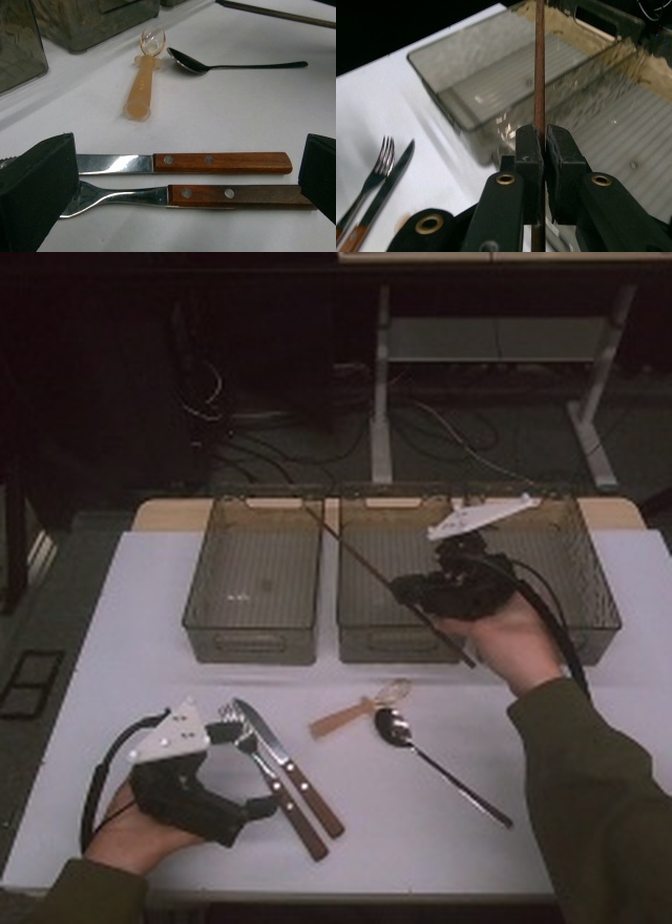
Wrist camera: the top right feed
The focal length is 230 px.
Query: Find the distance between the surface at (569, 91) and the camera. (in m) Format: JSON
Result: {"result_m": 0.259}
Query: Tell me the distance from the viewpoint to the surface at (428, 207). (in m) Format: JSON
Result: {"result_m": 0.254}
Query: is the surface at (620, 150) behind the surface at (669, 196) depth-wise
Format: JSON
Result: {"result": true}
Query: I want the one farther from the camera, the surface at (404, 174) or the surface at (476, 146). Format: JSON
Result: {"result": "surface at (404, 174)"}
Query: how far is it the surface at (668, 12) to the surface at (476, 146)
(in m) Format: JSON
Result: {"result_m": 1.583}
